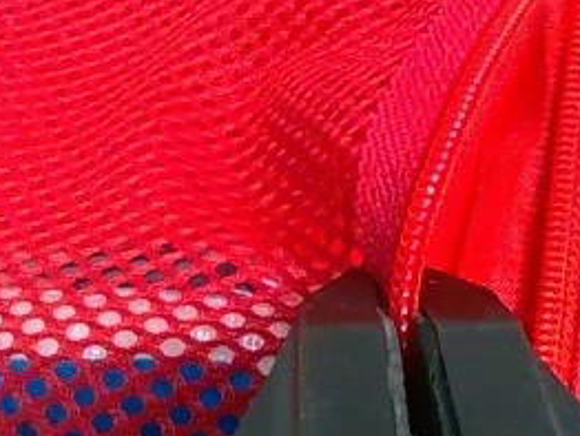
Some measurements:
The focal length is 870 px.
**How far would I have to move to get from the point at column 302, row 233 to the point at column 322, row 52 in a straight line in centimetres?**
3.1 centimetres.

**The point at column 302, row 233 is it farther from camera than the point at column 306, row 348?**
Yes.

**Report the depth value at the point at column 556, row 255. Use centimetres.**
11.5 centimetres.

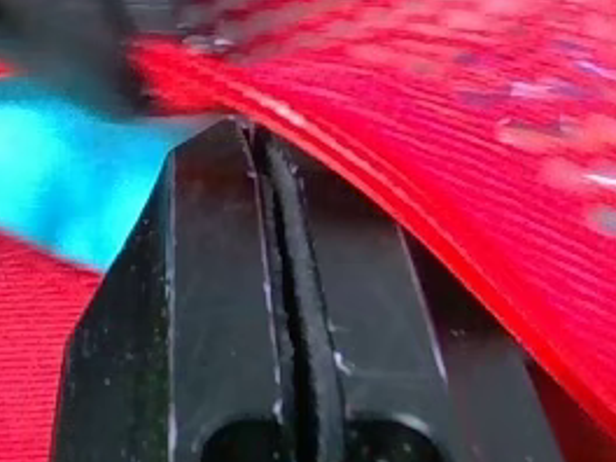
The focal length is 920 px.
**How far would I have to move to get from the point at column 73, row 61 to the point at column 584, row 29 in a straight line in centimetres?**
5.3 centimetres.

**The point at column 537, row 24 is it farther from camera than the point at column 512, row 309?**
Yes.

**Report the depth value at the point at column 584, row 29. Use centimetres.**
9.9 centimetres.

